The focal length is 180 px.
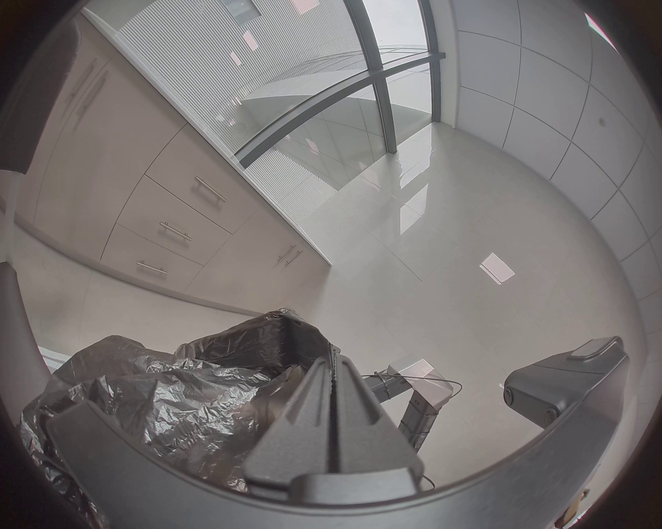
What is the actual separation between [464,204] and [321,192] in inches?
48.52

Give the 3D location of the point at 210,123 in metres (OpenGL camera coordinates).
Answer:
(-0.693, 0.821, -0.736)

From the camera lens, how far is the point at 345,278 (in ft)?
4.446

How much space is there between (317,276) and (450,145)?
6.257ft

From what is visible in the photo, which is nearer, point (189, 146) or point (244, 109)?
point (189, 146)

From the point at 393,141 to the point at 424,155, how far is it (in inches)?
13.77

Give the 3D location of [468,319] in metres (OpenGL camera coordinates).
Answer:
(0.866, -0.338, -0.927)

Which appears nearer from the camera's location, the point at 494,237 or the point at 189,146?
the point at 189,146

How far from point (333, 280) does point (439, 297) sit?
772mm

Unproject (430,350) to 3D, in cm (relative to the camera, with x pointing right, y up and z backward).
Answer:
(61.6, -52.5, -95.8)

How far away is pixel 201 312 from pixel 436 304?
149.5 centimetres

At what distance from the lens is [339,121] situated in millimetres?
1143

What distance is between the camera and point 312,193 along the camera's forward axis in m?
1.524

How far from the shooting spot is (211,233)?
685 mm

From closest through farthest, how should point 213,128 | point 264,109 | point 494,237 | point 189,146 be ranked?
1. point 189,146
2. point 213,128
3. point 264,109
4. point 494,237

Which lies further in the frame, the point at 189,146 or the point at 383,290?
the point at 383,290

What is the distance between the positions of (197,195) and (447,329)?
1.454m

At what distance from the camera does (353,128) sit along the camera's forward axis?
1259 millimetres

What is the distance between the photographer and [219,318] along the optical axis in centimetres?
105.8

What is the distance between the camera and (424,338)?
3.272ft

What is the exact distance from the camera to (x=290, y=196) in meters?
1.410

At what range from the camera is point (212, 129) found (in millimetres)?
766

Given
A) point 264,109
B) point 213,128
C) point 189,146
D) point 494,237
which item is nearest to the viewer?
point 189,146
